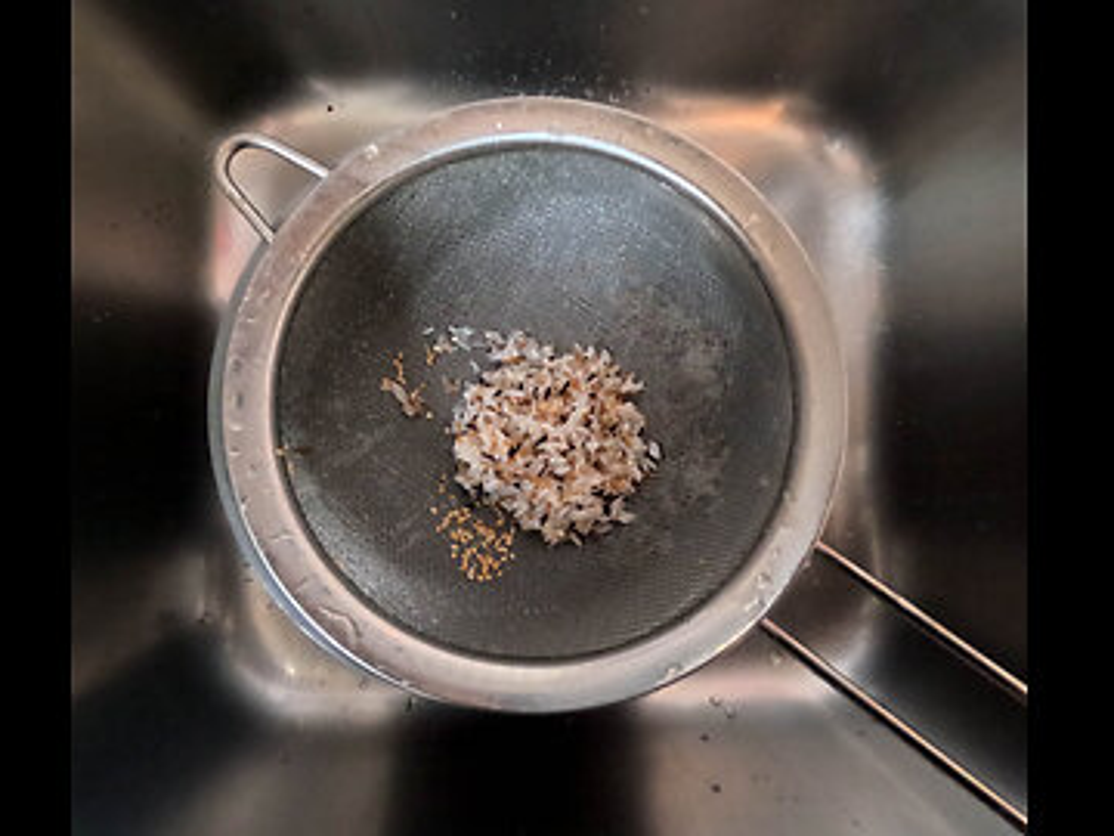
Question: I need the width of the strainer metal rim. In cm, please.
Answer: About 19.2 cm

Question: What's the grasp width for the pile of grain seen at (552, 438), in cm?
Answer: About 6.6 cm

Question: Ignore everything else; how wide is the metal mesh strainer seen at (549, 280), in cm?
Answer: About 19.7 cm

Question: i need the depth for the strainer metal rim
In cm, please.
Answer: About 30.9 cm

